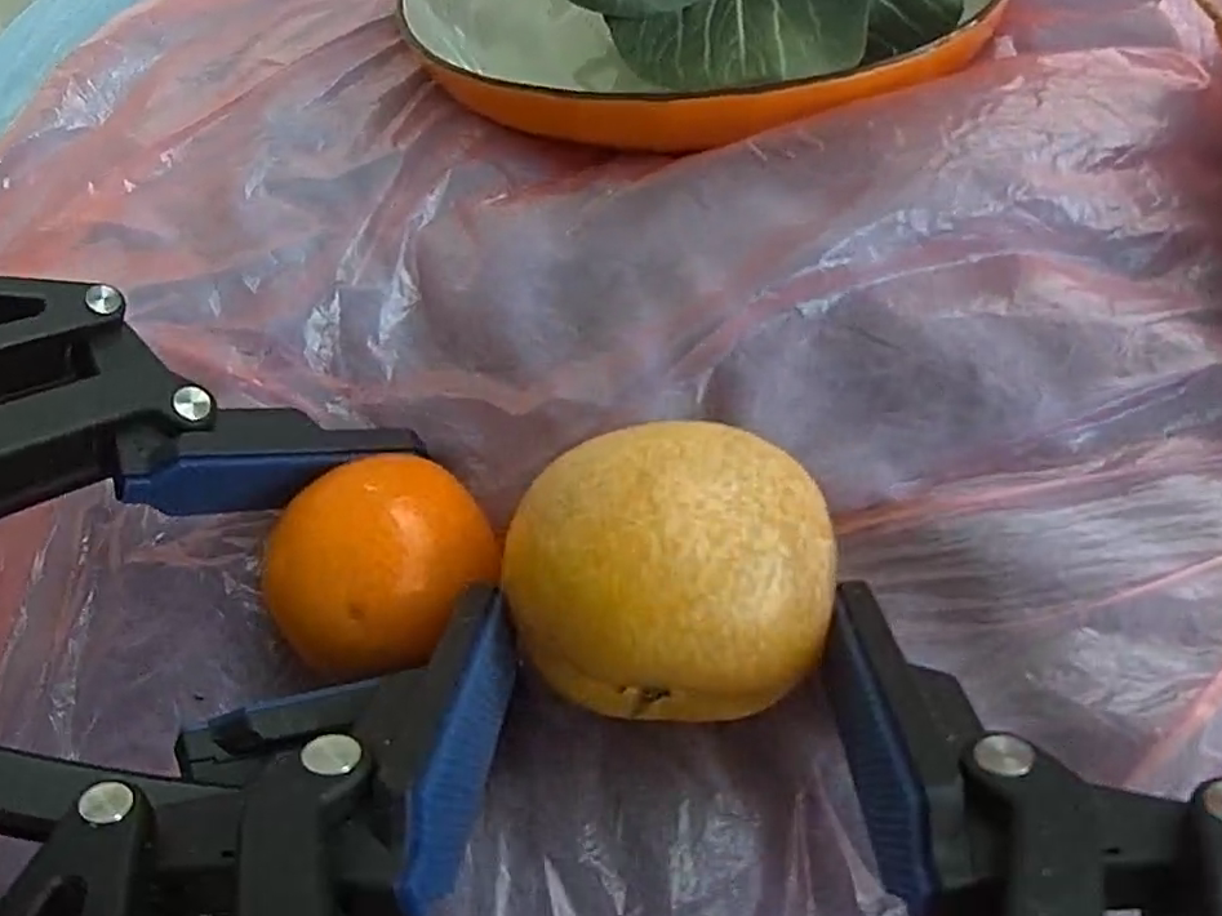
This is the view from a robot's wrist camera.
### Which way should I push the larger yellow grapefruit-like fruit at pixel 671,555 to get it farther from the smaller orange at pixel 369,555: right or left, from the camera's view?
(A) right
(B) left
A

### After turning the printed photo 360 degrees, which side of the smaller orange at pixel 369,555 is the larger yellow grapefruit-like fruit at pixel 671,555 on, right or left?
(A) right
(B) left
A

